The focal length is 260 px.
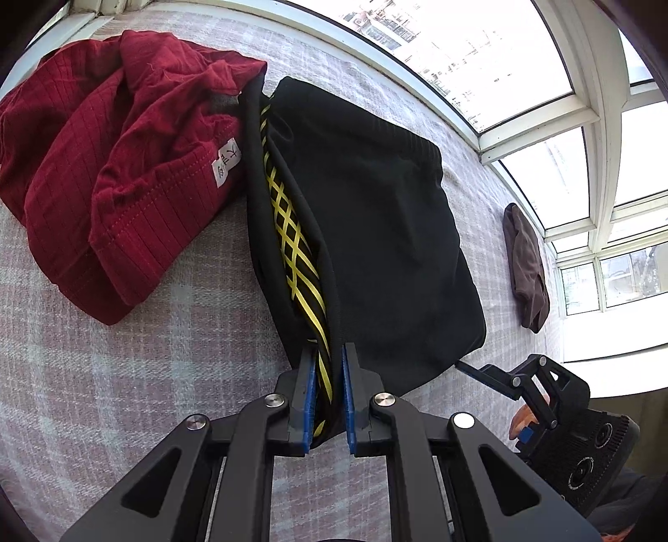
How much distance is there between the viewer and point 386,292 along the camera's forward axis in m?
0.177

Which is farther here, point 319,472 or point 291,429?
point 319,472

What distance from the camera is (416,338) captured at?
0.187m

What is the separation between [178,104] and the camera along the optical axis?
7.1 centimetres

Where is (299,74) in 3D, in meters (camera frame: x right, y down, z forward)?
(-0.030, -0.206, 0.191)

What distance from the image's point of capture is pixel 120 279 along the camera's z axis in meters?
0.066

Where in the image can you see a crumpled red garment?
[117, 167]

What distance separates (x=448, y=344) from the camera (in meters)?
0.208

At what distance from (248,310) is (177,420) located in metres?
0.072

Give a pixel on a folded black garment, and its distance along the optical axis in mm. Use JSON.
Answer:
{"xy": [376, 209], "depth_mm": 181}

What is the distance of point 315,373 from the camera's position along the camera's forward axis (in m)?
0.095

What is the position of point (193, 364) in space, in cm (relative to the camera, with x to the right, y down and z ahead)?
(-6.8, 4.1, 11.1)

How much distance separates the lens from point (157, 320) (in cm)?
10.4

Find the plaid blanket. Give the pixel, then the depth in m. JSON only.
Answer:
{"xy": [125, 375], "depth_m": 0.090}

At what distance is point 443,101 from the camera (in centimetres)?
34.9

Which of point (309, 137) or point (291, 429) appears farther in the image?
point (309, 137)

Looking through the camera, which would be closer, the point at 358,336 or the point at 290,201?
the point at 290,201

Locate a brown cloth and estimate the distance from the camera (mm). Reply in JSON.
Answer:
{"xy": [526, 267], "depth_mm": 400}

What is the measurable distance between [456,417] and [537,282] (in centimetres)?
51.9

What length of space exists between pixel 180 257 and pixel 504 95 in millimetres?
570

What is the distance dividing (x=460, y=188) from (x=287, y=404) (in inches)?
15.01
